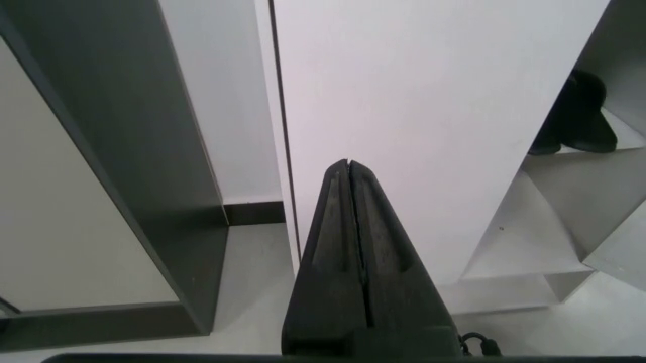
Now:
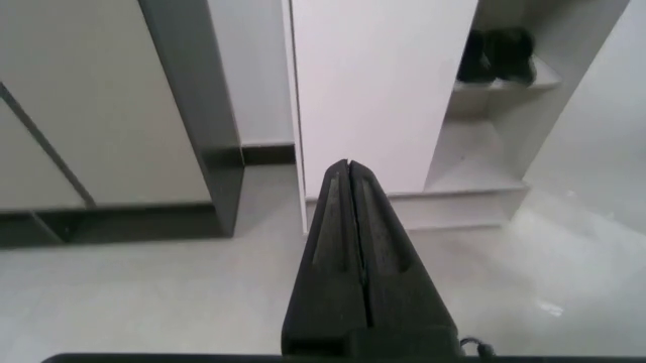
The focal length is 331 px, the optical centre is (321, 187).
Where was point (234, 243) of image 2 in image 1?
[213, 339]
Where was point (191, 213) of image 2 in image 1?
[155, 310]
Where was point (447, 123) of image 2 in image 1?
hidden
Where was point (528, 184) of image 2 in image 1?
[592, 266]
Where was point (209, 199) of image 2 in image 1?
[172, 297]
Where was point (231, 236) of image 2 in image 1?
[209, 331]
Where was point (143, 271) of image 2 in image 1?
out of view
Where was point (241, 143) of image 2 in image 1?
[223, 200]
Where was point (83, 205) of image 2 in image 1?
[3, 312]
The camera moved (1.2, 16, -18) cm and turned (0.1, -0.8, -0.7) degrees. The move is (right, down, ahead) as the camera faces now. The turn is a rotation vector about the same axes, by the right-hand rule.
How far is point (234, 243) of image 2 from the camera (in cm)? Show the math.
In image 1: (213, 339)
Lens distortion: small
Without the rotation = (213, 339) rotated by (-0.1, 0.8, 0.7) degrees = (216, 338)
Disparity in y = 338 - 243 = 95 px
Pixels from centre = 338 - 187 = 151 px
Depth = (focal length × move down - pixels from centre × move ahead) / disparity = (331 × 16 - 151 × (-18)) / 95 = (5296 - (-2718)) / 95 = 8014 / 95 = 84.4 cm
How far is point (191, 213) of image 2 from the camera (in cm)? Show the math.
In image 1: (155, 310)
Lens distortion: small
Without the rotation = (155, 310) rotated by (-0.1, 0.8, 0.7) degrees = (159, 308)
Disparity in y = 308 - 213 = 95 px
Pixels from centre = 308 - 187 = 121 px
Depth = (focal length × move down - pixels from centre × move ahead) / disparity = (331 × 16 - 121 × (-18)) / 95 = (5296 - (-2178)) / 95 = 7474 / 95 = 78.7 cm
